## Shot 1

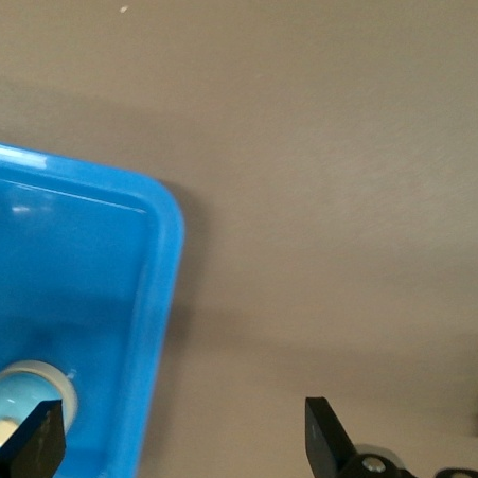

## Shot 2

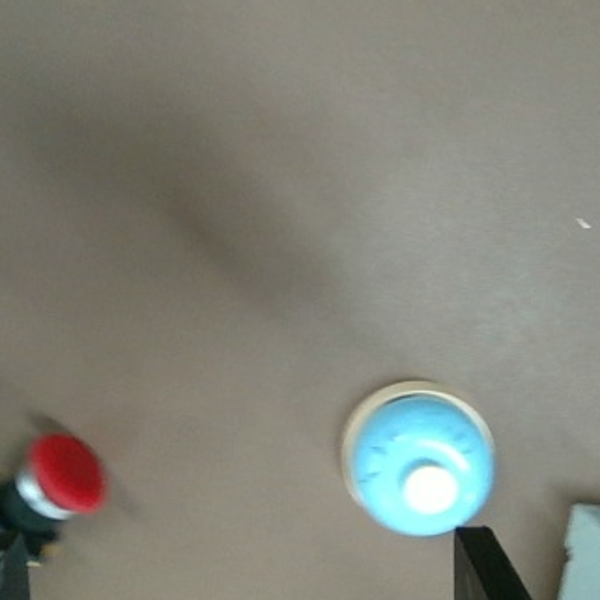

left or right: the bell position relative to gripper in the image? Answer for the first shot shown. left
